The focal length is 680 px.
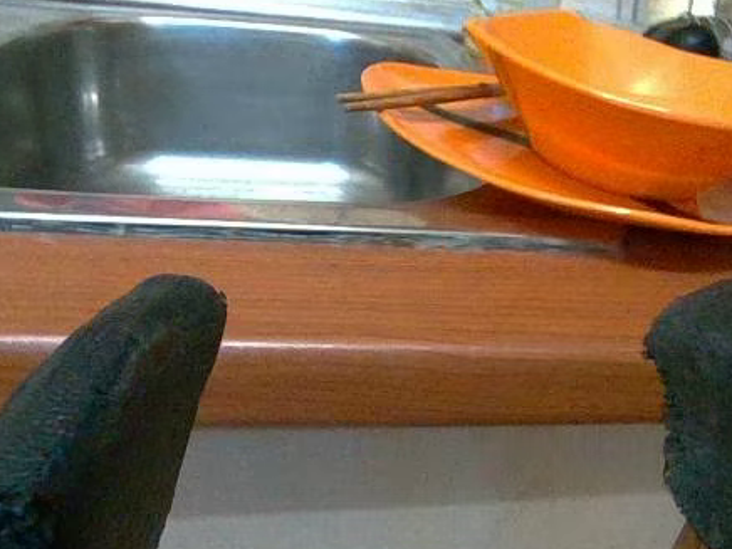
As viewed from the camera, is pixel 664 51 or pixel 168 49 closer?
pixel 664 51

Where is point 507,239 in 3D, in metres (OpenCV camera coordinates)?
(0.059, -0.015, 0.281)

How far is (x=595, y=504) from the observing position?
0.986 feet

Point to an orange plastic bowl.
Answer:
[638,101]

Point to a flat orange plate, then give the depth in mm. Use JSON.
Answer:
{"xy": [437, 140], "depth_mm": 331}

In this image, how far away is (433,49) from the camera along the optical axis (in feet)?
1.929

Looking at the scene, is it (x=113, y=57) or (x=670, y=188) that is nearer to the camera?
(x=670, y=188)

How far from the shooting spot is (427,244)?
27.3 centimetres

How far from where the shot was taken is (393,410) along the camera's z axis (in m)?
0.225

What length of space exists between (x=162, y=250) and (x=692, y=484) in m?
0.203

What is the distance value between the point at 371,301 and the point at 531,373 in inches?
2.32

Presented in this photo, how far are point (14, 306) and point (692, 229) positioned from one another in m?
0.242

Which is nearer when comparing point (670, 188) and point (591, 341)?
point (591, 341)

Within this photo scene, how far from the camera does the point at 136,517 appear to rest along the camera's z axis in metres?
0.077

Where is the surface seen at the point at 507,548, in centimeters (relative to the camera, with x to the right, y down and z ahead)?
(6.4, 12.4, 31.0)

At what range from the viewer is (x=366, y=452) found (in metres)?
0.263

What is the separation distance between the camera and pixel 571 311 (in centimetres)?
24.5

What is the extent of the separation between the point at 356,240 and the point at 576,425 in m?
0.113

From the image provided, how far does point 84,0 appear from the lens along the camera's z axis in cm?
61.4
